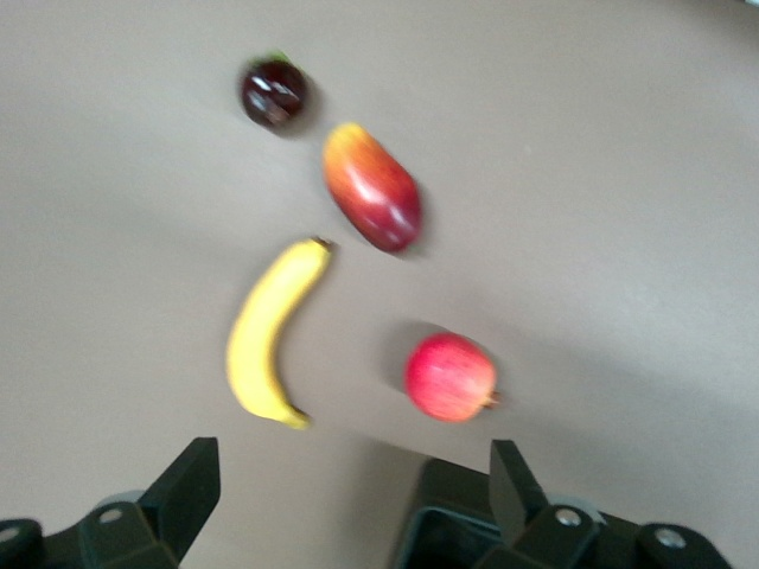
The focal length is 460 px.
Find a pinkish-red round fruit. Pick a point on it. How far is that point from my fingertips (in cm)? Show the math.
Where the fingertips would meet: at (354, 463), depth: about 16.4 cm
Pinkish-red round fruit: at (448, 372), depth: about 38.5 cm
Forward = object depth - fingertip depth = 38.5 - 16.4 = 22.1 cm
Right of the fingertips: about 6.5 cm
Down from the fingertips: about 0.8 cm
Distance = sqrt(forward^2 + right^2 + down^2) = sqrt(22.1^2 + 6.5^2 + 0.8^2) = 23.0 cm
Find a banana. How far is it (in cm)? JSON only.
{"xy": [282, 287], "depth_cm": 42.3}
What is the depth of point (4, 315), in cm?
48.8
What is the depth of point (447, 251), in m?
0.441
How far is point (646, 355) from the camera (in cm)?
43.5
